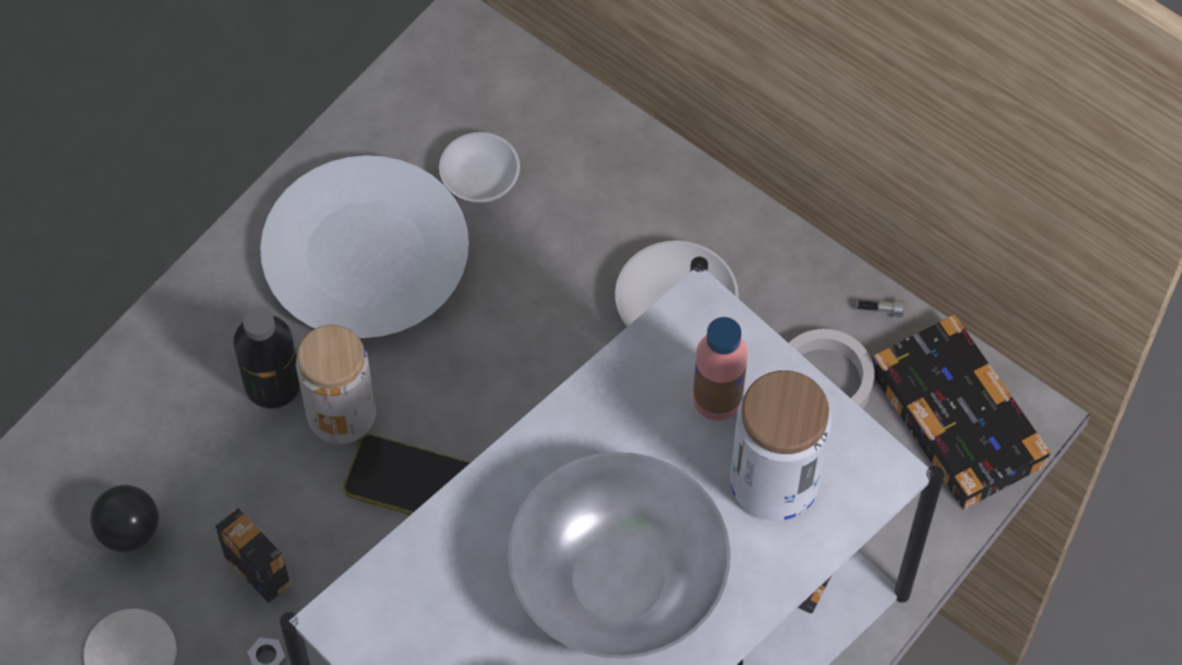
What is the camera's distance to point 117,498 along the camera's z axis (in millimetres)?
2672

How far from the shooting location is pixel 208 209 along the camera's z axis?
3.889m

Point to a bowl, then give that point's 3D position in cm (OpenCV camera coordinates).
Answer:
(479, 167), at (-11.8, -17.5, 291.3)

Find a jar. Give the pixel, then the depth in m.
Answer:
(335, 384), 2.651 m

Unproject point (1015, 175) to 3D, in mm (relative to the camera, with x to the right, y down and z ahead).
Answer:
(413, -152, 2676)

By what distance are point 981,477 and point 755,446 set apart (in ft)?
1.581

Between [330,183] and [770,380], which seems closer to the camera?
[770,380]

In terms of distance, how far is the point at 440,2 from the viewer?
3.013 meters

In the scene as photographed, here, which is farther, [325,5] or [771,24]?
[325,5]

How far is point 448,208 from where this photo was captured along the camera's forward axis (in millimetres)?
2874

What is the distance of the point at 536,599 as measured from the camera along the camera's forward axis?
2352 mm

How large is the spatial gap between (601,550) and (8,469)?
0.693 m

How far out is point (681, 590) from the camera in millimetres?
2379

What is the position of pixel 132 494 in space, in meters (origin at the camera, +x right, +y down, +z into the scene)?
(-0.446, 0.158, 2.678)

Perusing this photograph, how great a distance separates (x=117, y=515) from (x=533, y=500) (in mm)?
505

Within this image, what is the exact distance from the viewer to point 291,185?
9.456 feet

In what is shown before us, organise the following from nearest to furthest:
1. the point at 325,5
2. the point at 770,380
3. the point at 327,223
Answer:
the point at 770,380
the point at 327,223
the point at 325,5

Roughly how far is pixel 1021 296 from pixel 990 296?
53 mm

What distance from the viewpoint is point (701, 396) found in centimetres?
243.5
